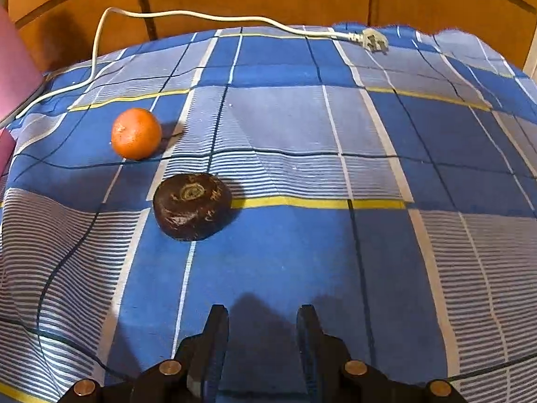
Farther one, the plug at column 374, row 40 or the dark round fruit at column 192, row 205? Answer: the plug
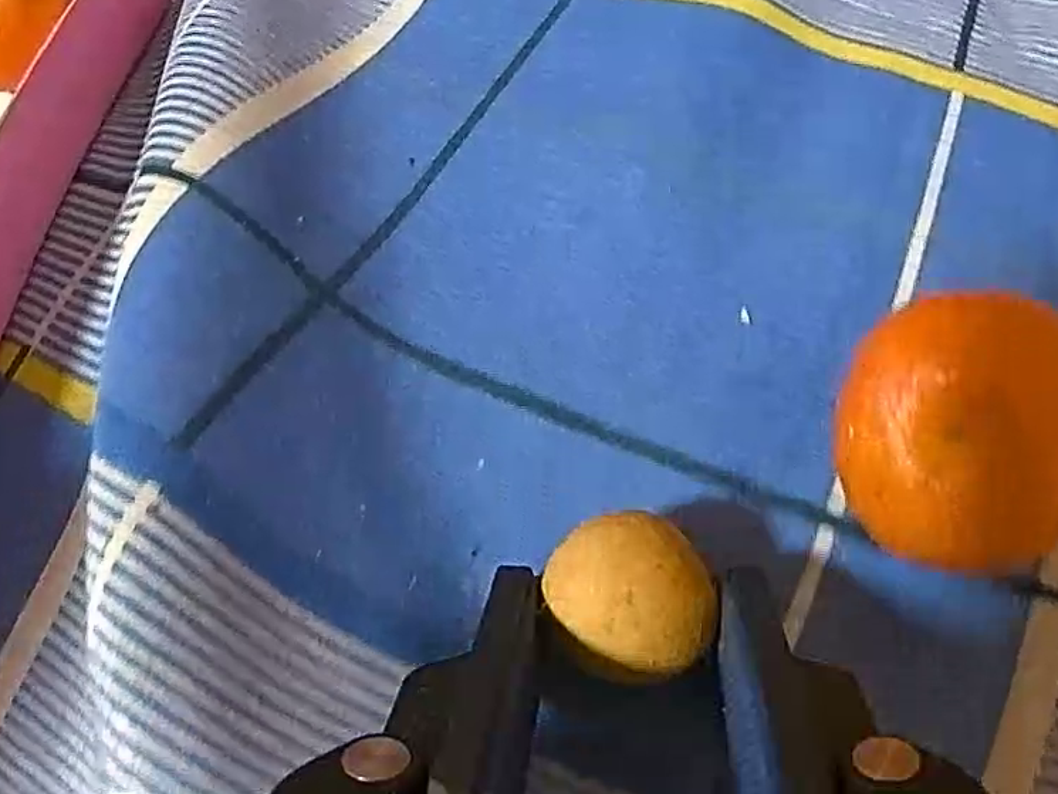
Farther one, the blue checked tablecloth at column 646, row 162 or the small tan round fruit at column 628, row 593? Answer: the blue checked tablecloth
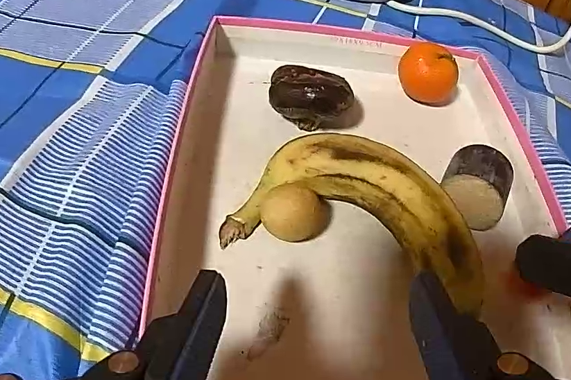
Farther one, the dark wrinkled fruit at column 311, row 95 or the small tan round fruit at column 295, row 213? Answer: the dark wrinkled fruit
